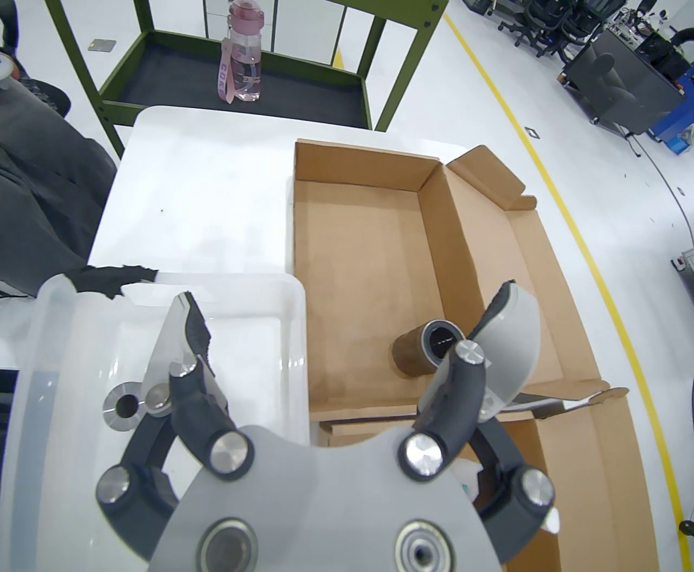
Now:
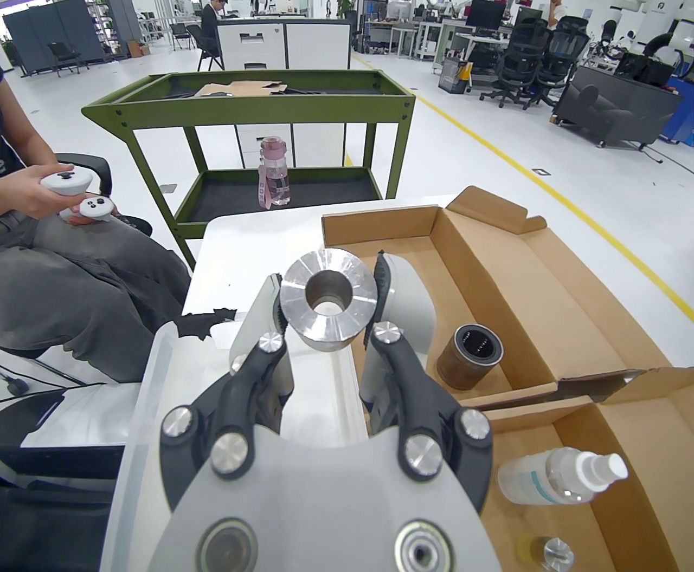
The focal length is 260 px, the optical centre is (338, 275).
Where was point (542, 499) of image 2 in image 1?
hidden
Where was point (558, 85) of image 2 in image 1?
[578, 42]
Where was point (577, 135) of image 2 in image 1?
[576, 102]
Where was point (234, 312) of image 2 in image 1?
[154, 272]
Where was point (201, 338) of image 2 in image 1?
[110, 296]
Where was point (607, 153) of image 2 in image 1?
[596, 131]
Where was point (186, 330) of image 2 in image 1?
[87, 285]
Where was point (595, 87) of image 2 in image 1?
[612, 58]
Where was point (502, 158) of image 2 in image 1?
[501, 107]
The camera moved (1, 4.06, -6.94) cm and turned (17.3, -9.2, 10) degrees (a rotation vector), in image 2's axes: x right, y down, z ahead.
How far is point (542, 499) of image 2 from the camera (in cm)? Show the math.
Match in image 1: hidden, so can't triangulate
Depth by eye ≈ 18.8 cm
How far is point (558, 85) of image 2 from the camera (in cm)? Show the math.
Match in image 1: (578, 42)
Lens distortion: too large to triangulate
Depth by eye ≈ 306.5 cm
